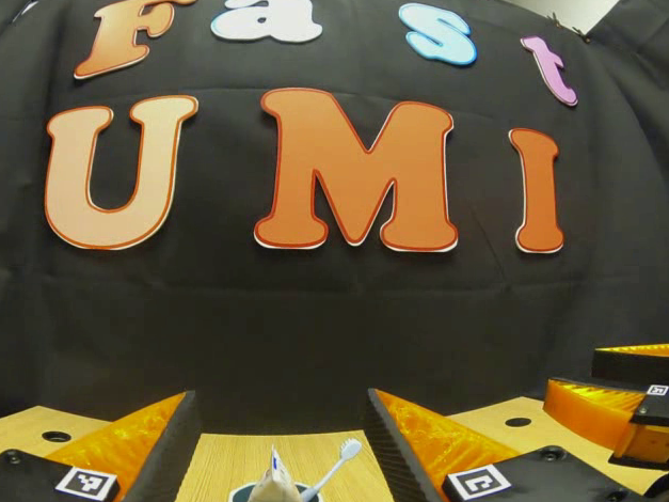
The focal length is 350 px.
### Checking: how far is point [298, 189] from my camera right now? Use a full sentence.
The distance between the camera and point [298, 189] comes out to 54.9cm.

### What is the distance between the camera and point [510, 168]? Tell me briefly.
The depth at point [510, 168] is 65.0cm.

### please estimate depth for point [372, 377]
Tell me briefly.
Point [372, 377] is at a depth of 58.6cm.

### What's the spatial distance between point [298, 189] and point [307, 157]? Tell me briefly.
Point [307, 157] lies at a distance from point [298, 189] of about 6.7cm.

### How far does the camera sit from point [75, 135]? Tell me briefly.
Point [75, 135] sits 48.1cm from the camera.

